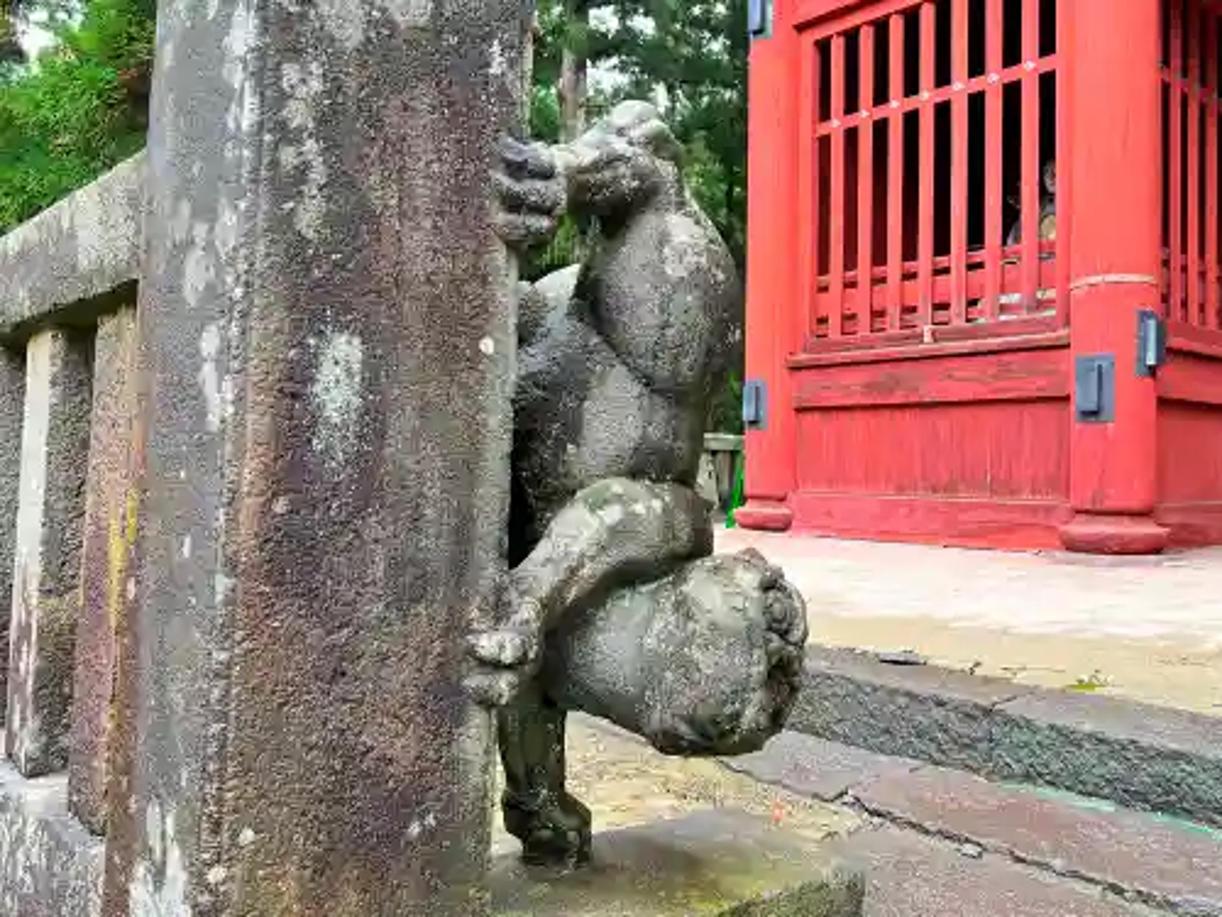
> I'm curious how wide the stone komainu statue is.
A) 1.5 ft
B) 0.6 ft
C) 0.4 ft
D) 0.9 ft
D
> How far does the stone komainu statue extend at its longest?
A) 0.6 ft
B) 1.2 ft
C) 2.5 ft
C
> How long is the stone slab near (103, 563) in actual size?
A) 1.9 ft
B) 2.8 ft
A
